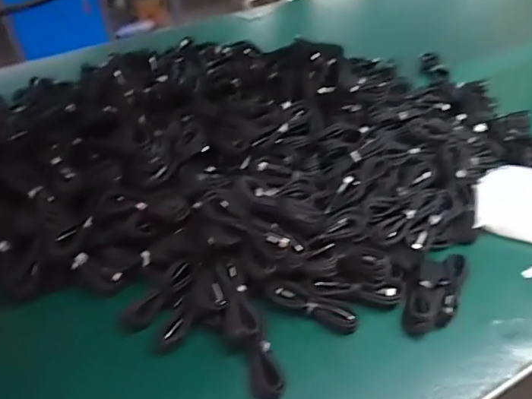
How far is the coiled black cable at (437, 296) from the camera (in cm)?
53.7
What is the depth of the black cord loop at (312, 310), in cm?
52.5
